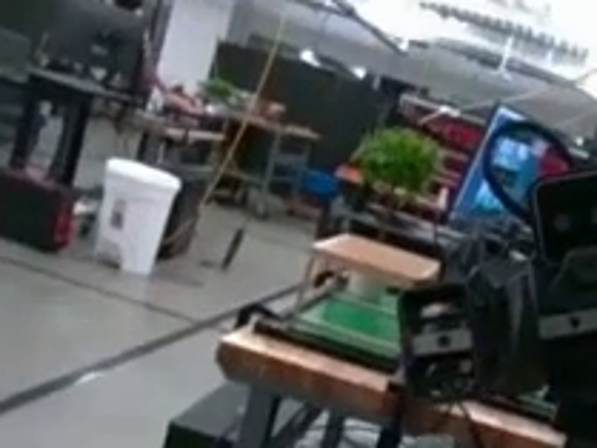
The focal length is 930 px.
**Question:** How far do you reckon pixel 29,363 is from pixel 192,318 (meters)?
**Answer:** 1.175 meters

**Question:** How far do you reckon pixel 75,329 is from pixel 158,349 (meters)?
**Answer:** 0.354 meters

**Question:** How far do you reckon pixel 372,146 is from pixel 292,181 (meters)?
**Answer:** 3.426 meters

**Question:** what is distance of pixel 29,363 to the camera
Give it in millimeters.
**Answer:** 3782 millimeters

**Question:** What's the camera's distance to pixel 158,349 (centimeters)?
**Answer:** 430.9 centimeters

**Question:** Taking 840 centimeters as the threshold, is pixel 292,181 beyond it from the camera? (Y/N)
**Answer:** N

